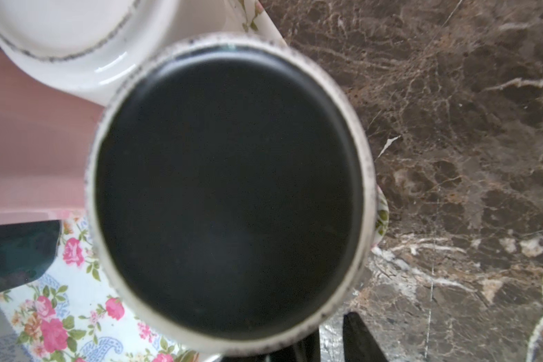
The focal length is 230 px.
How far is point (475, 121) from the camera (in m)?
0.147
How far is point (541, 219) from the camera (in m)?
0.147
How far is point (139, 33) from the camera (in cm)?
7.8
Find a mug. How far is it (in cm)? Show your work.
Pixel: (231, 198)
Edges: (167, 335), (295, 51)
Span in pixels = sqrt((295 - 167)^2 + (335 - 51)^2) = 312 px
Actual span: about 7.8 cm
Depth = focal length * actual span / span in pixels = 230 * 7.8 / 312 = 5.8 cm
